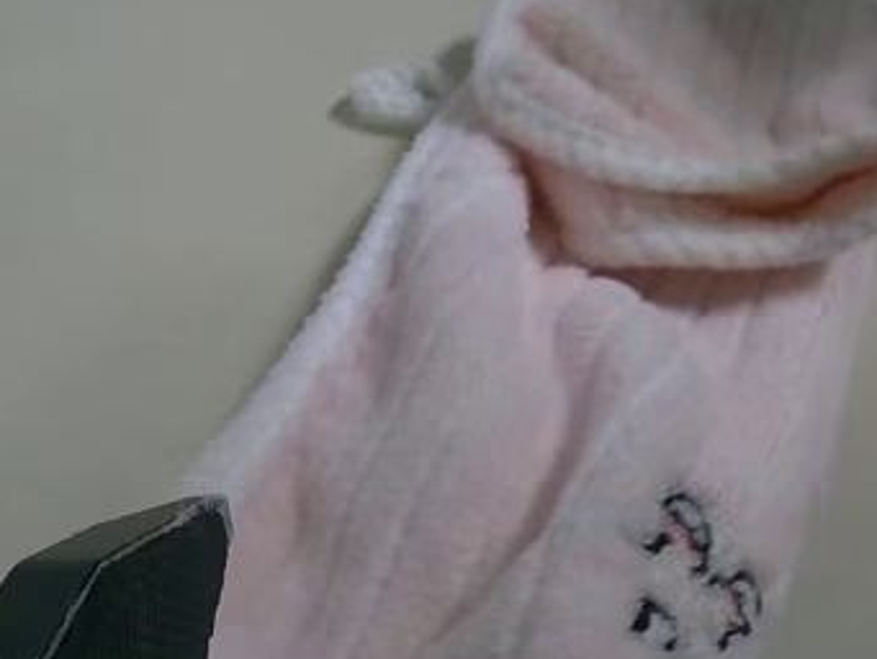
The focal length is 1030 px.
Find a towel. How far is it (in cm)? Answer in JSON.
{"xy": [523, 477], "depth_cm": 17.2}
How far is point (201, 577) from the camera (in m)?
0.09
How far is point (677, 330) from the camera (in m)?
0.21
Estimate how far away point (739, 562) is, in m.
0.17
